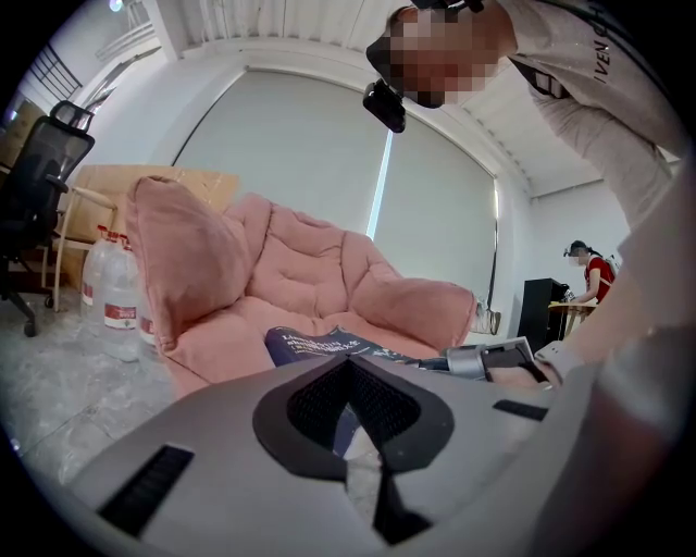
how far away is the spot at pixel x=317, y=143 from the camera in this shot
Around 103.2 centimeters
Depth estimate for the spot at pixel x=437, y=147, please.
Around 132.4 centimeters
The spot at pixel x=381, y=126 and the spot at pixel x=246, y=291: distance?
Around 170.4 centimeters
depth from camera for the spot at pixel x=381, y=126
Around 116.7 centimeters
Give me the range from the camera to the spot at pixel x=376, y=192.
Around 115.1 centimeters
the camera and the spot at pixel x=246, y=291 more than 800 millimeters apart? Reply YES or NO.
NO
